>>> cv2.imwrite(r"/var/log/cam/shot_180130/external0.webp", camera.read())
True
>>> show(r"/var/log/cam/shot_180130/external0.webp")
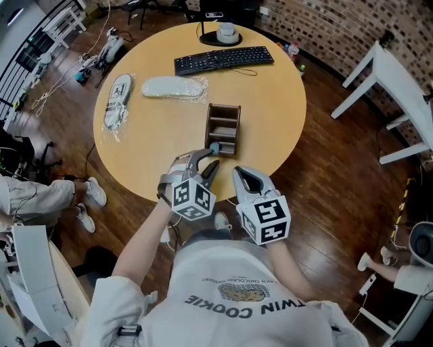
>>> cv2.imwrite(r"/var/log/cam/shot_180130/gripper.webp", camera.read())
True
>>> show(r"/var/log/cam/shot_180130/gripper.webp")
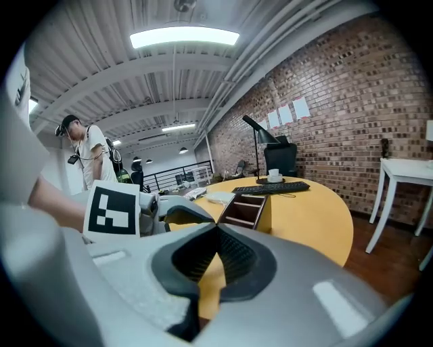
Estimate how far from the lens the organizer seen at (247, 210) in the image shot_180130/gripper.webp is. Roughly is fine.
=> It's 26 cm away.
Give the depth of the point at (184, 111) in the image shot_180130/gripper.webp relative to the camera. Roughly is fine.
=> Depth: 277 cm.
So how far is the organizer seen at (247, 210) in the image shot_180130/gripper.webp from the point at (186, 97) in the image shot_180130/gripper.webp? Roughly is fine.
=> Estimated: 347 cm.
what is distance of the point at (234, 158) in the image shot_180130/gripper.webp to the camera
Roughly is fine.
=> The camera is 325 cm from the point at (234, 158) in the image shot_180130/gripper.webp.
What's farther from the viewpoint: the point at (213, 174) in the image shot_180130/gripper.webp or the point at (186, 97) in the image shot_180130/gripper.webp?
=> Probably the point at (213, 174) in the image shot_180130/gripper.webp.
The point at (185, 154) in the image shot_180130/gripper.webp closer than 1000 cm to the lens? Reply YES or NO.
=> YES
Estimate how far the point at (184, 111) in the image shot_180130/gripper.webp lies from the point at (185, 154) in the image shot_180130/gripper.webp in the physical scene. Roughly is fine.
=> Best guess: 230 cm.
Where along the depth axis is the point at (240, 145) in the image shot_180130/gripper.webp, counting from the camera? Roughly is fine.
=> I'd estimate 279 cm.
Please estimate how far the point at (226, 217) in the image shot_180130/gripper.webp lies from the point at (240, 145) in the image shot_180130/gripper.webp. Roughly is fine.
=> Looks like 276 cm.
